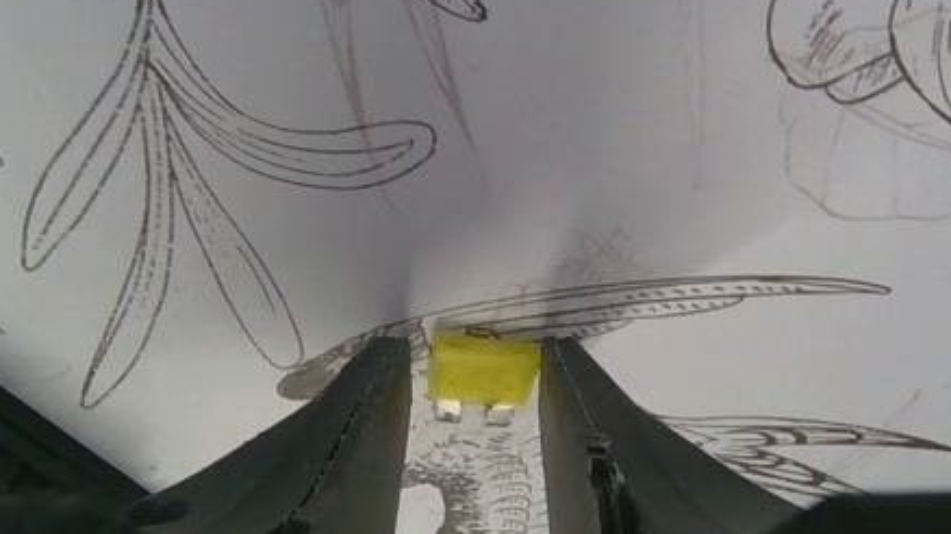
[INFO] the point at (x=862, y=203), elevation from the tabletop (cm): 0.0
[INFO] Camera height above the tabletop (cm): 12.4
